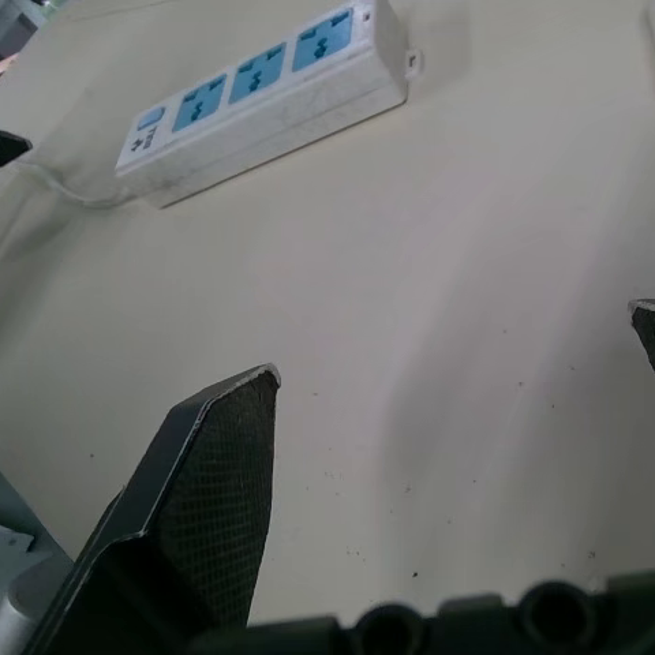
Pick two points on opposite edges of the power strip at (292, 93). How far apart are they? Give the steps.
Physical size ≈ 17.0 cm
Edges: (121, 179), (406, 37)
Size in the image = √((406 − 121)² + (179 − 37)²) = 318 px
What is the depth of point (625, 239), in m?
0.16
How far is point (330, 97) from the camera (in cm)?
24.4
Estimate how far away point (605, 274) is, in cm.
15.8
